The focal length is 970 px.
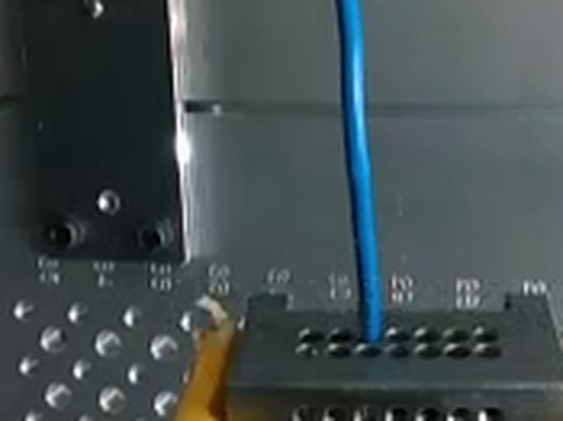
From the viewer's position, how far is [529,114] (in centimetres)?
27.0

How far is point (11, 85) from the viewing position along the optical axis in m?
0.320

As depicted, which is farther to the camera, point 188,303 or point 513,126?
point 188,303

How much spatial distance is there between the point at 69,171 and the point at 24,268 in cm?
4.0

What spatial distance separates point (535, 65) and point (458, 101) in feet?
0.079

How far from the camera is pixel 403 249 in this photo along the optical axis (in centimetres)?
29.0

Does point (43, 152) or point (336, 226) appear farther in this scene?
point (43, 152)

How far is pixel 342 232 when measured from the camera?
0.295 meters

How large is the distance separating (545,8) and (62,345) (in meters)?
0.194

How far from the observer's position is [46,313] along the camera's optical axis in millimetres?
335

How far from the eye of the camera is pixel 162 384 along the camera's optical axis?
326 mm

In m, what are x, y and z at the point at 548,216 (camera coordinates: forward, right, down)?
(0.274, 0.077, 0.002)

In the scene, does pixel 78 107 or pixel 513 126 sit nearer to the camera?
pixel 513 126

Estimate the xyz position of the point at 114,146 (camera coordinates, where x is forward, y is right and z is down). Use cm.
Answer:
(30.9, -5.2, -2.0)

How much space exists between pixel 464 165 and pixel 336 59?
49mm

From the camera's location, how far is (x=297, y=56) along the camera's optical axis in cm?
28.8

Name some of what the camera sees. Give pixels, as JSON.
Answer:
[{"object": "cable", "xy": [349, 59]}]

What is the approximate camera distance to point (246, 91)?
0.296 metres
